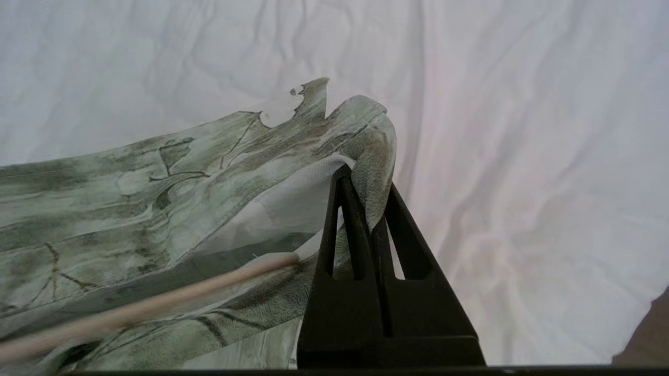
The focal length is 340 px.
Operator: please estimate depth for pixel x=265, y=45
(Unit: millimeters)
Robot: 378 millimeters
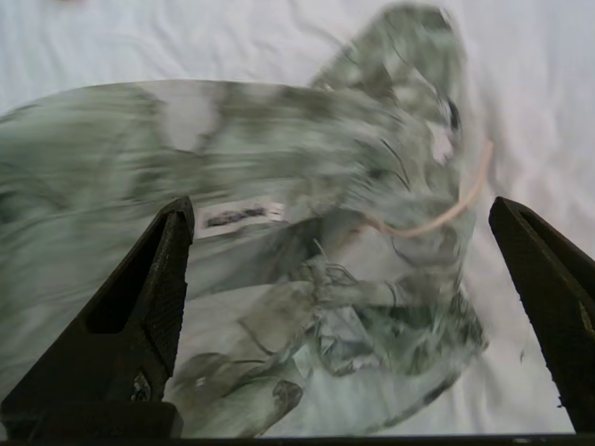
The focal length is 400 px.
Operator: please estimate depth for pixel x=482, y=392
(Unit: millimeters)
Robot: 424 millimeters
